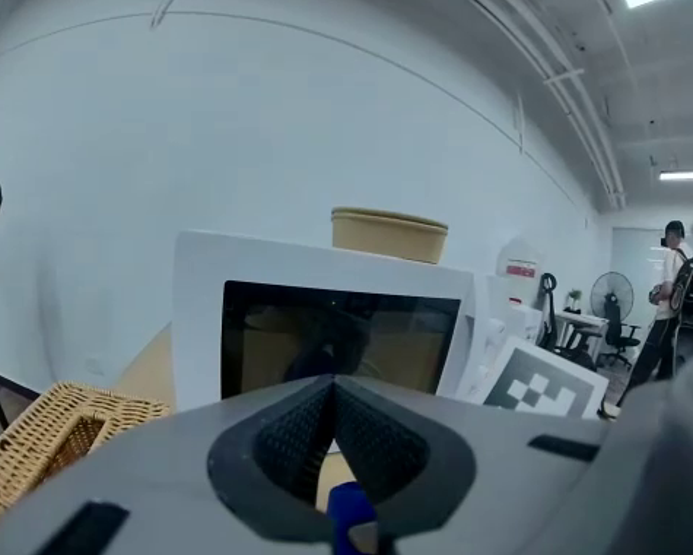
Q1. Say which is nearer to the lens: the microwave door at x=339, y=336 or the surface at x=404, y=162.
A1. It's the microwave door at x=339, y=336.

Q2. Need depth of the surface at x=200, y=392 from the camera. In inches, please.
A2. 6.7 in or so.

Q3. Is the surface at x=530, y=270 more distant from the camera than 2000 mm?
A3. No

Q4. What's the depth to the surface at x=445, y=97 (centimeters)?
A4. Roughly 119.2 cm from the viewpoint.

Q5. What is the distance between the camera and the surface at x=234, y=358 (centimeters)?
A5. 17.9 cm from the camera.

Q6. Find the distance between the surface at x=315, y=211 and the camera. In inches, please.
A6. The surface at x=315, y=211 sits about 36.6 in away.

